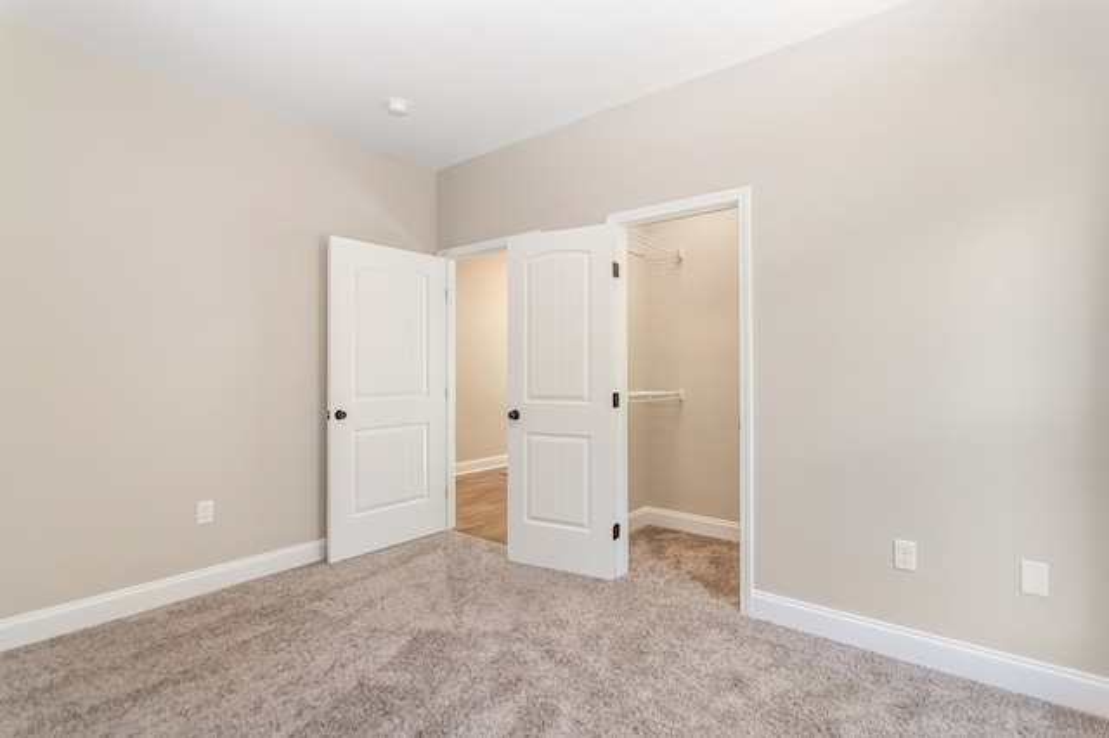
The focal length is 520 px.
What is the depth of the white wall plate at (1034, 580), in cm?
191.7
